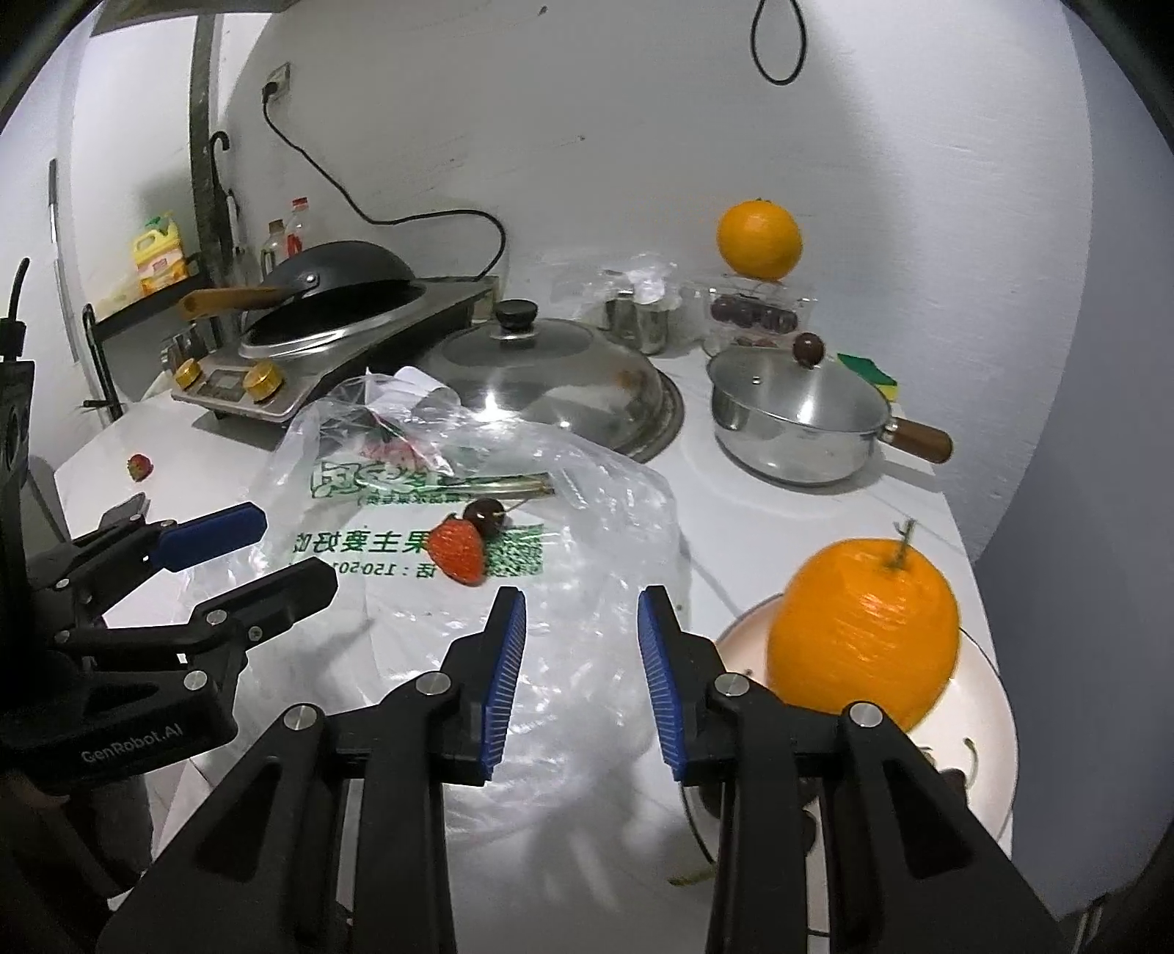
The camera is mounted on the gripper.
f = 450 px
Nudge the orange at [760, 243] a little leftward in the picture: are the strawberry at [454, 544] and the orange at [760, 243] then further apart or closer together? closer together
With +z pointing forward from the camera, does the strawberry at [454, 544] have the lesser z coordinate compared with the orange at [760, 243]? yes
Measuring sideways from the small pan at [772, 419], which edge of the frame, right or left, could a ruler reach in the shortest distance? right
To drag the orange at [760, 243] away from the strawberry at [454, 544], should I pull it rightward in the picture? yes
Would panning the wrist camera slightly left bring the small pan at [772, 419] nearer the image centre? no
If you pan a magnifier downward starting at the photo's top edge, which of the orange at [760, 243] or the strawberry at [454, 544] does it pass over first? the orange
